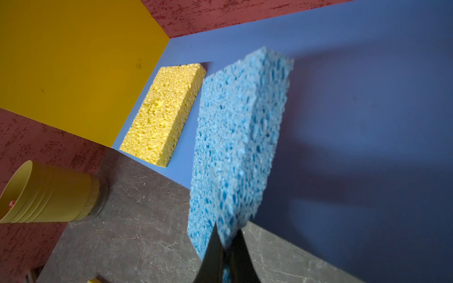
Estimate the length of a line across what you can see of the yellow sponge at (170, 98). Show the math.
Actual size ~ 11.8 cm
Edges: (141, 159), (186, 65)
Size in the image = sqrt((186 - 141)**2 + (159 - 65)**2) = 104 px
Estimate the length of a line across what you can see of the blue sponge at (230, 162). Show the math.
Actual size ~ 7.3 cm
Edges: (217, 229), (252, 52)
Size in the image = sqrt((252 - 217)**2 + (229 - 52)**2) = 180 px
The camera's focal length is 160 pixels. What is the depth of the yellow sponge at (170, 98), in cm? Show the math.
Distance from the camera = focal length * actual size / size in the image = 160 * 11.8 / 104 = 18.2 cm
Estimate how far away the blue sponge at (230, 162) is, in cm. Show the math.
Distance from the camera = focal length * actual size / size in the image = 160 * 7.3 / 180 = 6.5 cm
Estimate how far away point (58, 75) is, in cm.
18.0
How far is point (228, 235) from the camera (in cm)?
6.8
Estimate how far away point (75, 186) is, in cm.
37.1
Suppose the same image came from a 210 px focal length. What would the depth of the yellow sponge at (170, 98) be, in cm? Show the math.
Distance from the camera = focal length * actual size / size in the image = 210 * 11.8 / 104 = 23.8 cm
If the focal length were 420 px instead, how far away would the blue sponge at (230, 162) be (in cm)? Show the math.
Distance from the camera = focal length * actual size / size in the image = 420 * 7.3 / 180 = 17.0 cm
